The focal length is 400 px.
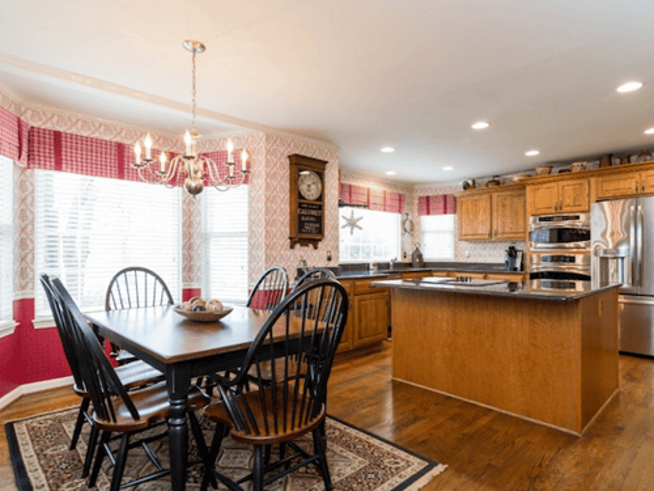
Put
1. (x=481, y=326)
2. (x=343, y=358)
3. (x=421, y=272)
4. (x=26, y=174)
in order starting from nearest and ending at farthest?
(x=481, y=326) → (x=26, y=174) → (x=343, y=358) → (x=421, y=272)

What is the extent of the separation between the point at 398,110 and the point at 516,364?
2270 millimetres

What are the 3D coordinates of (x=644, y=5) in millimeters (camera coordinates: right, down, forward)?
(1613, -1216, 1913)

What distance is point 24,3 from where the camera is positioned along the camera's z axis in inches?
82.7

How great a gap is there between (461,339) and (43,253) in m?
3.57

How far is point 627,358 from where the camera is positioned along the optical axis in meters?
4.18

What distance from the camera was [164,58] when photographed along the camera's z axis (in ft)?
8.70

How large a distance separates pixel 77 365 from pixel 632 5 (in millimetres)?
3338

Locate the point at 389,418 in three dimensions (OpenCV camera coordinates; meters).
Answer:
(0.44, 1.20, 2.72)

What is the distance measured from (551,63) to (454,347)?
2.13 meters

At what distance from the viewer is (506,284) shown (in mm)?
3005

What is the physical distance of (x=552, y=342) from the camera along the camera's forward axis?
252 centimetres

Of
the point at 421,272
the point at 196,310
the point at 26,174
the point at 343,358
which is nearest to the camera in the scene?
the point at 196,310

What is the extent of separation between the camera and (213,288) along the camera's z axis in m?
4.32

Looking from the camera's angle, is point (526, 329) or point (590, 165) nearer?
point (526, 329)

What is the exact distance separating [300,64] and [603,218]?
3978 mm

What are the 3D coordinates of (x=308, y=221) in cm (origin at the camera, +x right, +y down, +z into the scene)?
(-20, -26, 439)

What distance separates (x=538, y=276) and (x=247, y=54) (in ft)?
14.7

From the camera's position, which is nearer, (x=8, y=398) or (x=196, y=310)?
(x=196, y=310)

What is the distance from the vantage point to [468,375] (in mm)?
2981

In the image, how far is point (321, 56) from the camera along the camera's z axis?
8.36 feet

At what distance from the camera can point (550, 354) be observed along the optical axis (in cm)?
253

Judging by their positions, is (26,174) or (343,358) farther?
(343,358)
